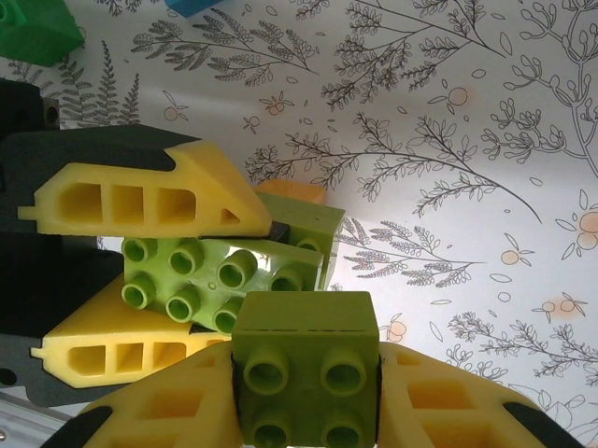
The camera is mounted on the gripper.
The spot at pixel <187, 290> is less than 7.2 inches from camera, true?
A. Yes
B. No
A.
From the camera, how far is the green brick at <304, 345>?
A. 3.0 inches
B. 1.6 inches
A.
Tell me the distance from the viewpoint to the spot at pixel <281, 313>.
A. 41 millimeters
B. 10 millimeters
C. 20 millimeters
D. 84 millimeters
D.
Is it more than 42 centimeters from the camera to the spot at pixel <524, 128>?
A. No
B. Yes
A.
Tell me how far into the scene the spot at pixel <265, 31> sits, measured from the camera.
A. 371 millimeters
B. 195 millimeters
B.
